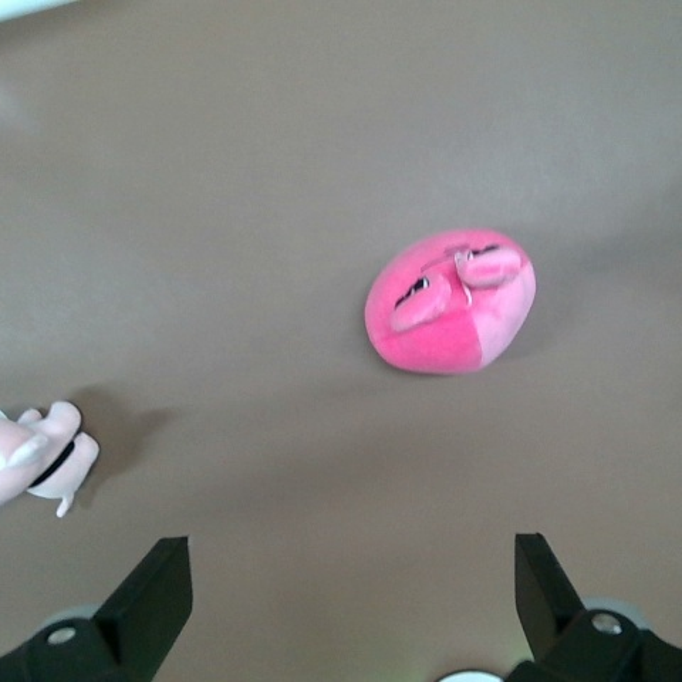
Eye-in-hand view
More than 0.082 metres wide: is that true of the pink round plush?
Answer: yes
